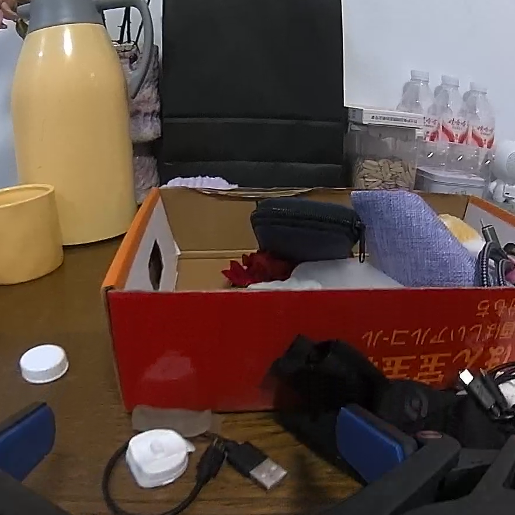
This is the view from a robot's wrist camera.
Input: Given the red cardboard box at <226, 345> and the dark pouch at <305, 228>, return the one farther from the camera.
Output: the dark pouch
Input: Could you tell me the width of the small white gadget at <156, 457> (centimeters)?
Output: 3.1 cm
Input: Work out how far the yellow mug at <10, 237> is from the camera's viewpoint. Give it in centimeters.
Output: 36.3 cm
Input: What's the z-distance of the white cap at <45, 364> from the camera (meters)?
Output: 0.250 m
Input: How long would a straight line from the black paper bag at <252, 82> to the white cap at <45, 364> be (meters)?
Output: 0.476 m
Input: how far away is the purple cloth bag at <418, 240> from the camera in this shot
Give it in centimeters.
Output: 23.8 cm
